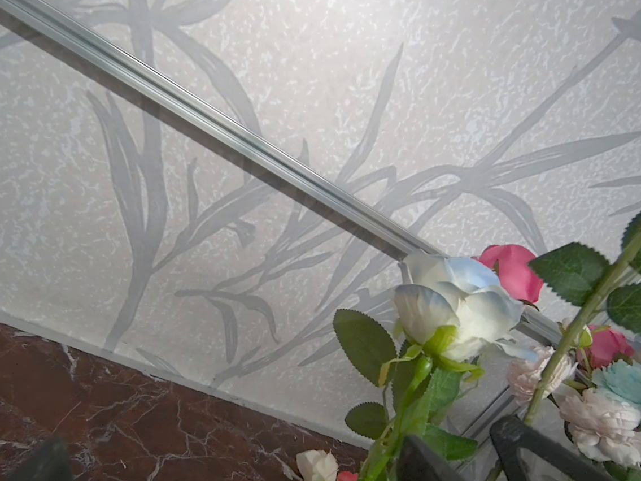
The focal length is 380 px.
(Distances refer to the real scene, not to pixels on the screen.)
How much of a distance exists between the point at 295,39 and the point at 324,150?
14.8 centimetres

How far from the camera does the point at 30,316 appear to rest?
0.498 meters

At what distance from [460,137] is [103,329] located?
636 mm

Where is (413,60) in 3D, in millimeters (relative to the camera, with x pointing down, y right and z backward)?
(-234, 120, -573)

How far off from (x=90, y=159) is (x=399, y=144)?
453mm

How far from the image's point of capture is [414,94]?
1.951ft

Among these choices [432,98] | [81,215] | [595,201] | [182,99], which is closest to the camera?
[182,99]

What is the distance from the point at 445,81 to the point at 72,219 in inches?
22.45

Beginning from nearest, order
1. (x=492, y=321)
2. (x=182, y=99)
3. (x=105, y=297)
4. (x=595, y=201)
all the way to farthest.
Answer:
1. (x=492, y=321)
2. (x=182, y=99)
3. (x=105, y=297)
4. (x=595, y=201)

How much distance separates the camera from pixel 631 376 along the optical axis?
485 millimetres

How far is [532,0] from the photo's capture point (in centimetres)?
59.6

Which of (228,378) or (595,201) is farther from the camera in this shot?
(595,201)

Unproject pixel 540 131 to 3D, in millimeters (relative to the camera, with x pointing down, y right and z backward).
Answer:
(-160, 331, -694)

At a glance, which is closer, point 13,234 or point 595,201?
point 13,234

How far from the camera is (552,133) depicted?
27.67 inches

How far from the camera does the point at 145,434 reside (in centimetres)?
48.9

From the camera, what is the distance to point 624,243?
0.826ft

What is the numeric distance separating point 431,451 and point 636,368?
504mm

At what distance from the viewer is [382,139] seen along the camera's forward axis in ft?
1.988

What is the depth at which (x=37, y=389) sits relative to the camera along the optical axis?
16.76 inches

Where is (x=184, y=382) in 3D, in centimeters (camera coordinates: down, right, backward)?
(23.2, -23.7, -62.5)

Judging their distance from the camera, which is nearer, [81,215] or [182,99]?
[182,99]

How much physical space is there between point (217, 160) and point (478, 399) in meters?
0.766
